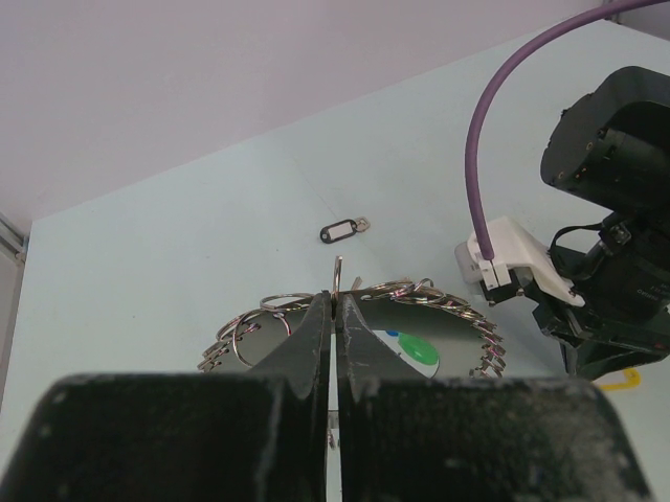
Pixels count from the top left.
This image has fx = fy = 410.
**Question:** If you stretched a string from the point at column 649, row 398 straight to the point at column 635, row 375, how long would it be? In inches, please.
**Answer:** 0.8 inches

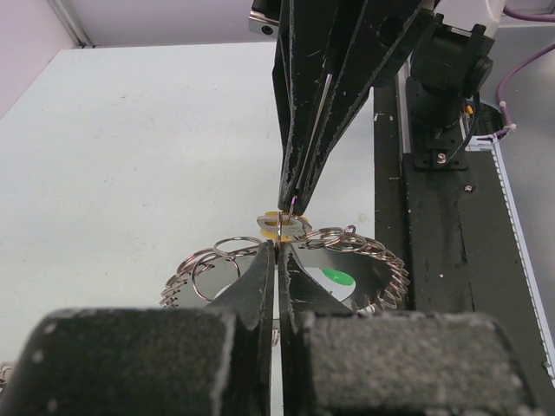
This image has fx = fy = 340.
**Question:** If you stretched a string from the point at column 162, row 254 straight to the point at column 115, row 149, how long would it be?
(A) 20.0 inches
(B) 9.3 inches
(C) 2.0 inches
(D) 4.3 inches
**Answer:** B

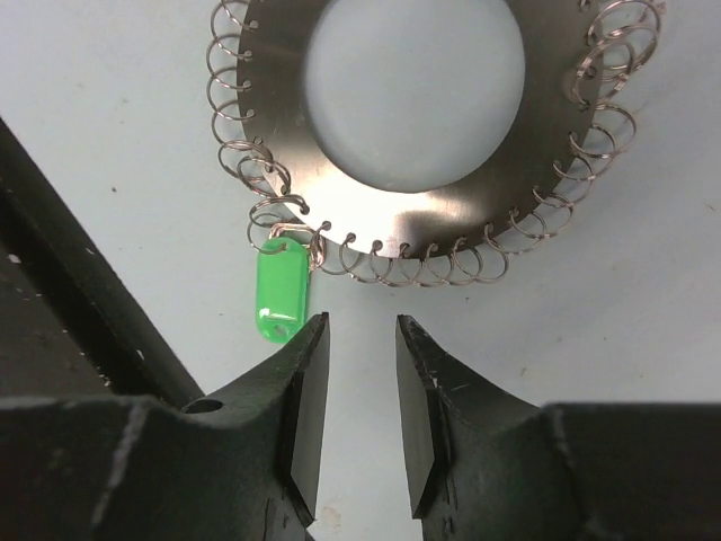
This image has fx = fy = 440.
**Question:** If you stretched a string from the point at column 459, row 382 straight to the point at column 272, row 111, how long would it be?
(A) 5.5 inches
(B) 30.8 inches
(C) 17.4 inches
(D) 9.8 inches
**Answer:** A

